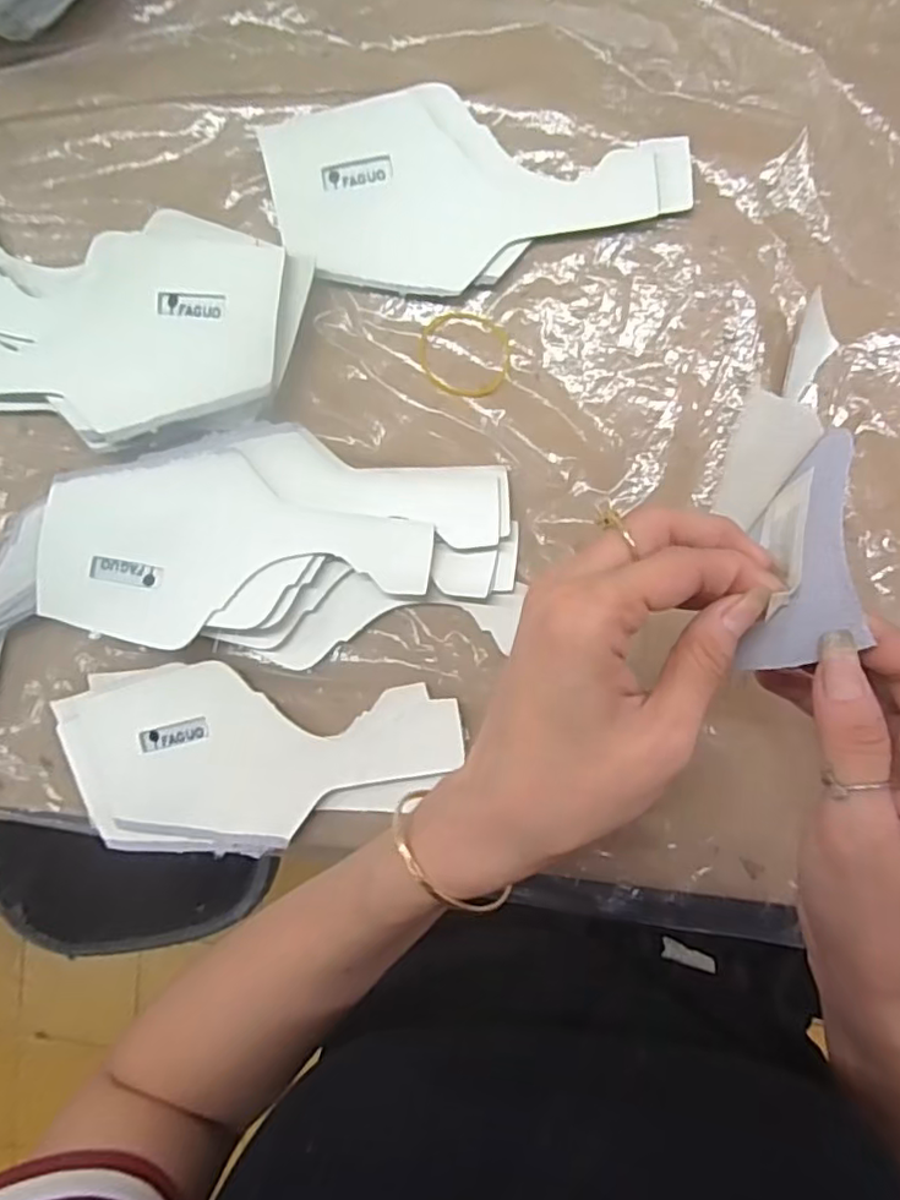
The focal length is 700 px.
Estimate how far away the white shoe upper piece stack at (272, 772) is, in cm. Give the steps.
Endpoints: (66, 757), (464, 757)
Physical size ~ 20.2 cm
Apparent size = 464 - 66 = 398 px
Depth = focal length * physical size / apparent size = 700 * 20.2 / 398 = 35.5 cm
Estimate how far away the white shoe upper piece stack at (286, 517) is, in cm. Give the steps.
Endpoints: (38, 542), (518, 542)
Physical size ~ 23.5 cm
Apparent size = 518 - 38 = 480 px
Depth = focal length * physical size / apparent size = 700 * 23.5 / 480 = 34.3 cm
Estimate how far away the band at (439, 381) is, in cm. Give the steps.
Endpoints: (418, 355), (511, 355)
Physical size ~ 4.6 cm
Apparent size = 511 - 418 = 93 px
Depth = focal length * physical size / apparent size = 700 * 4.6 / 93 = 34.6 cm
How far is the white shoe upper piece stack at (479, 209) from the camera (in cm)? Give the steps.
Endpoints: (281, 242), (687, 141)
Physical size ~ 20.2 cm
Apparent size = sqrt((687 - 281)**2 + (242 - 141)**2) = 418 px
Depth = focal length * physical size / apparent size = 700 * 20.2 / 418 = 33.8 cm
